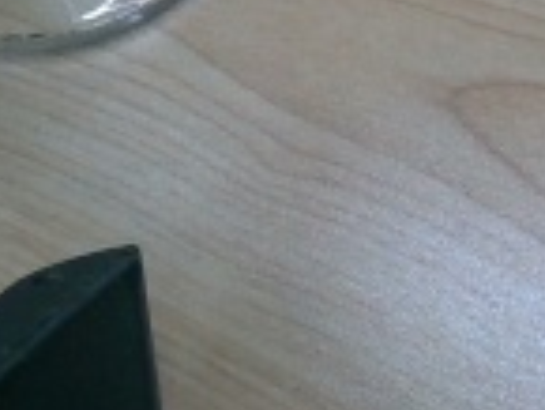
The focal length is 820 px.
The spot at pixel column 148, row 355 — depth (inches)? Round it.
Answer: ~3 in
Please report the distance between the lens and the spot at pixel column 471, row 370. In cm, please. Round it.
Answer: ~10 cm
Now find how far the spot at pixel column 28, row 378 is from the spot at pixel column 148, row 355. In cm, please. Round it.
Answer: ~2 cm
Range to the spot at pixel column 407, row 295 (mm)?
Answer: ~103 mm
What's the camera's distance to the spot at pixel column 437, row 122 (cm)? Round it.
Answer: ~11 cm
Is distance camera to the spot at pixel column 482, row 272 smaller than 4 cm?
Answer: no
